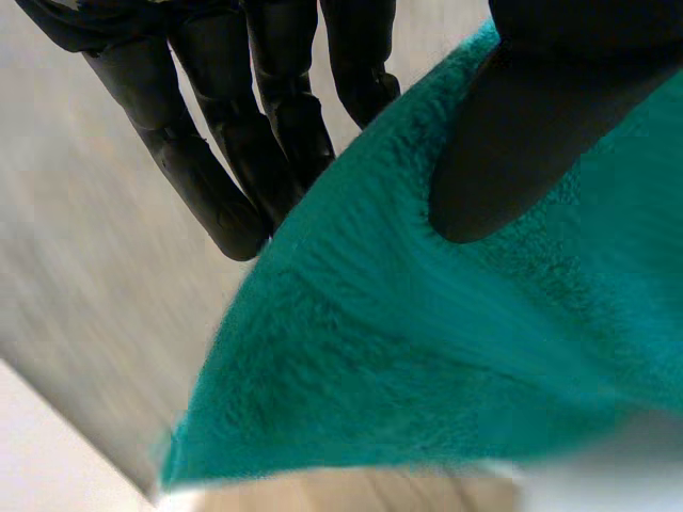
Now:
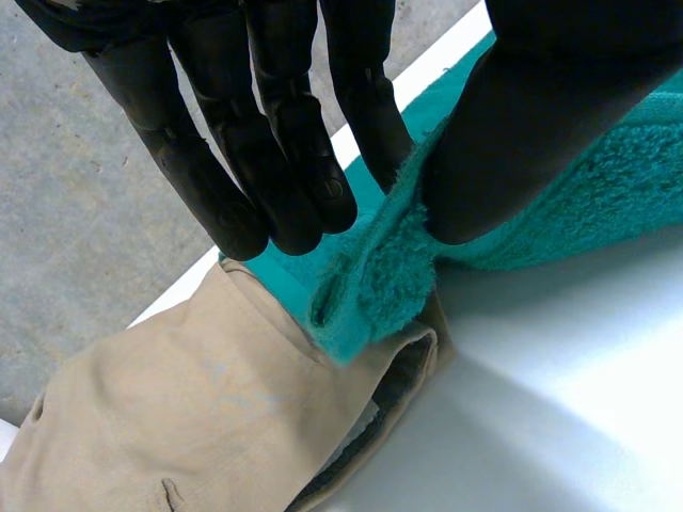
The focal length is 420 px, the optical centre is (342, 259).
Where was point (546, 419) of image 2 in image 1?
out of view
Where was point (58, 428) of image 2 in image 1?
out of view
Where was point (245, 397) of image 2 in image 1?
out of view
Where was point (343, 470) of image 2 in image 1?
out of view
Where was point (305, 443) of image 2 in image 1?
out of view
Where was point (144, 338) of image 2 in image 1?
[284, 486]
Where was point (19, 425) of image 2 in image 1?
[148, 496]
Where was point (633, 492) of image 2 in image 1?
out of view
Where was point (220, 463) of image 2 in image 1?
out of view
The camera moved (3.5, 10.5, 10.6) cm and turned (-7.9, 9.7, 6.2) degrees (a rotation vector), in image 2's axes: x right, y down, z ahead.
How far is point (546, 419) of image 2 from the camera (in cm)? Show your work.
Same point in image 1: out of view, so can't triangulate
Estimated depth ≈ 15.5 cm
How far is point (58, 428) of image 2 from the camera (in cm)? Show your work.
Same point in image 1: out of view, so can't triangulate
Estimated depth ≈ 23.2 cm
